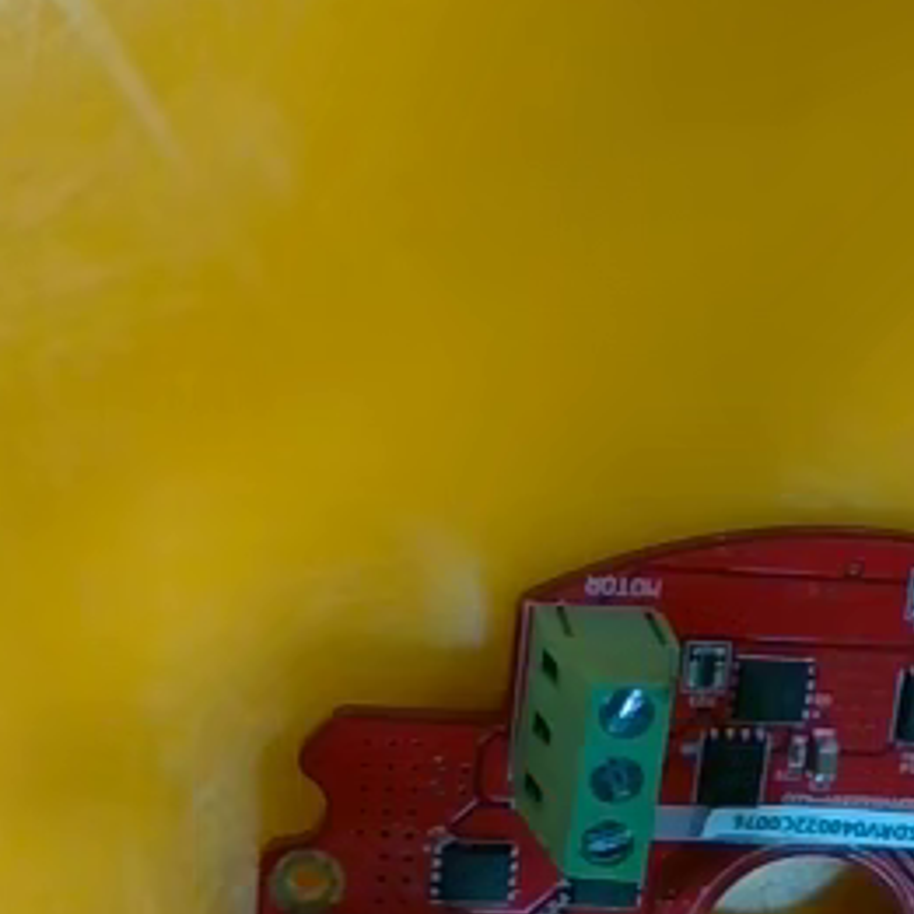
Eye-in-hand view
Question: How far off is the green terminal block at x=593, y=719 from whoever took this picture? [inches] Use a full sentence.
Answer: The estimated depth of the green terminal block at x=593, y=719 from the camera is 3.8 in.

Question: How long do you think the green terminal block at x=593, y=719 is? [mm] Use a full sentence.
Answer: The length of the green terminal block at x=593, y=719 is about 20 mm.

